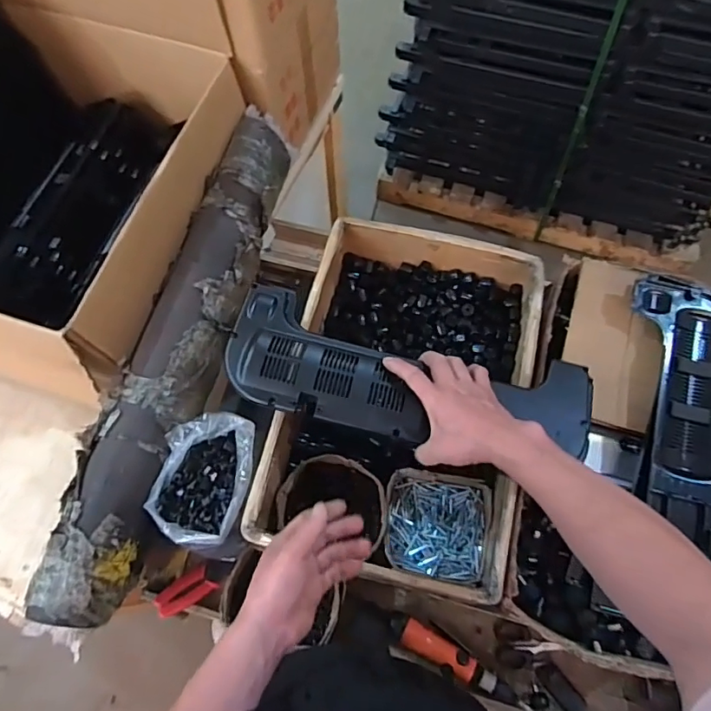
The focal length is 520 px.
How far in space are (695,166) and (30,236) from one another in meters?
1.967

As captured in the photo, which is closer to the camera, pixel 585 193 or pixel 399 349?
pixel 399 349

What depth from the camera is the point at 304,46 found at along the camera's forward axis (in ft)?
3.318

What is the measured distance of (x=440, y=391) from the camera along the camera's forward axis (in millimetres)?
616

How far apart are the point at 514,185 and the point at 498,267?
3.234 feet

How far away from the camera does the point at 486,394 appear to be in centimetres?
63.3

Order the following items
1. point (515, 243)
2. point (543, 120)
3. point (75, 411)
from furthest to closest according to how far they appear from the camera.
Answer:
1. point (515, 243)
2. point (543, 120)
3. point (75, 411)

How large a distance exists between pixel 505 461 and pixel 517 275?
1.457ft

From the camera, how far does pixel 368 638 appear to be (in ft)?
2.433

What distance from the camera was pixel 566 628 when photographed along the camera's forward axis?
706 millimetres

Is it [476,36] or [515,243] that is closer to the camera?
[476,36]

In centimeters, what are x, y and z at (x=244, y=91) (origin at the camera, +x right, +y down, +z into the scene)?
(-19.7, -47.1, 92.1)

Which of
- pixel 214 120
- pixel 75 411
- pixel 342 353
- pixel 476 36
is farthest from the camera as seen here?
pixel 476 36

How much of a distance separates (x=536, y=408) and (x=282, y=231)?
0.672m

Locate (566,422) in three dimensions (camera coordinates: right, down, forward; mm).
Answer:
(278, 88, 680)

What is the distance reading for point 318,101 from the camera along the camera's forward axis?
115.1cm

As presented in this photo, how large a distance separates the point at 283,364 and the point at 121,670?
3.979 feet

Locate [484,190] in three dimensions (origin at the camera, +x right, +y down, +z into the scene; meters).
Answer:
(0.451, -0.579, 1.810)

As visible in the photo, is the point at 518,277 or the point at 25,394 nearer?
the point at 518,277

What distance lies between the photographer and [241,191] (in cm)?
87.9

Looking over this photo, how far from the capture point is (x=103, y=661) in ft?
4.536

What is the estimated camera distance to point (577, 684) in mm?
803

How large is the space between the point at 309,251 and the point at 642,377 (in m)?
0.688
